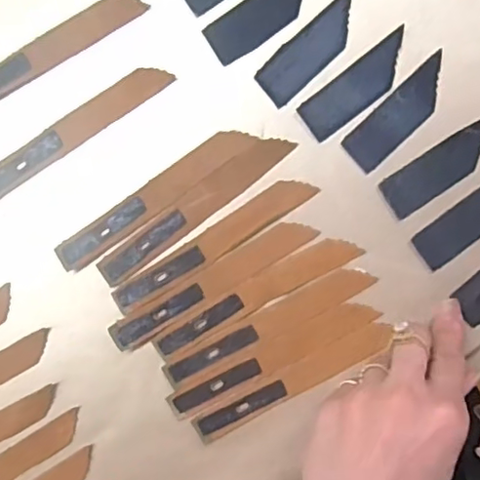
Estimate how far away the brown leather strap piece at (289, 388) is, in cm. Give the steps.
Opposite edges: (195, 429), (391, 333)
Real size: about 12.2 cm
Size in the image = sqrt((391 - 195)^2 + (429 - 333)^2) = 218 px
Focal length: about 600 px
Depth = focal length * real size / size in the image = 600 * 12.2 / 218 = 33.6 cm
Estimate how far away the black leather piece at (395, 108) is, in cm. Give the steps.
Opposite edges: (344, 150), (441, 56)
Real size: about 7.1 cm
Size in the image = sqrt((441 - 344)^2 + (150 - 56)^2) = 135 px
Depth = focal length * real size / size in the image = 600 * 7.1 / 135 = 31.6 cm
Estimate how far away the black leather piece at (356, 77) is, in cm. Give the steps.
Opposite edges: (298, 114), (403, 31)
Real size: about 7.0 cm
Size in the image = sqrt((403 - 298)^2 + (114 - 31)^2) = 134 px
Depth = focal length * real size / size in the image = 600 * 7.0 / 134 = 31.3 cm
